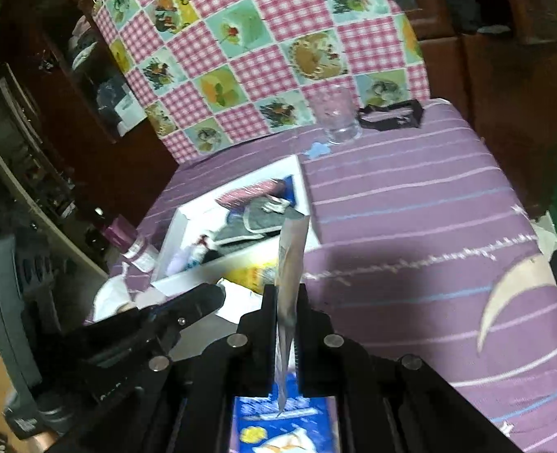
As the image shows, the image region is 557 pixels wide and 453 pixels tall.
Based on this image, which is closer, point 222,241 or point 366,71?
point 222,241

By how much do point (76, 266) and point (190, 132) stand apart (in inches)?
109.76

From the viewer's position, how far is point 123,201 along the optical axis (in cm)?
107.6

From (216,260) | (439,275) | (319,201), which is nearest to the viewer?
(439,275)

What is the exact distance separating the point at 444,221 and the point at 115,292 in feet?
1.982

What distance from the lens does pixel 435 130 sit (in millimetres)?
369

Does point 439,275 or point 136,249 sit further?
point 136,249

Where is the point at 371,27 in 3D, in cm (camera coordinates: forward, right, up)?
(35.5, 18.0, 39.0)

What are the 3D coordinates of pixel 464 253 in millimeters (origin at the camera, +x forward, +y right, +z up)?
(215, 199, -28)

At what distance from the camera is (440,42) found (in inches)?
13.87

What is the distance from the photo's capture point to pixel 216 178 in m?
0.625

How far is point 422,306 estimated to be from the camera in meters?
0.205

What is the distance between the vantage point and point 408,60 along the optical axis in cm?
39.9

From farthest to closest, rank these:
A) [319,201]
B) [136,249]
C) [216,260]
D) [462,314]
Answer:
[136,249]
[319,201]
[216,260]
[462,314]

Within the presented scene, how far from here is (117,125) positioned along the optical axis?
0.784 meters

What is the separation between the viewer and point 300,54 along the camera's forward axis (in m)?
0.439

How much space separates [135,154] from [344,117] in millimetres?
786

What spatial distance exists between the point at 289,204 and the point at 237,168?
0.302 meters

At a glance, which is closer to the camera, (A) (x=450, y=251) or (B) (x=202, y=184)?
(A) (x=450, y=251)

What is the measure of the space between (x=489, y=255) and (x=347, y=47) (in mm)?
454

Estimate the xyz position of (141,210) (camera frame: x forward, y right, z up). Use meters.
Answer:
(1.087, -0.658, 0.079)

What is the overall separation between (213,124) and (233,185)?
291 mm

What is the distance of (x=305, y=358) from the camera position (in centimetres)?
7.2
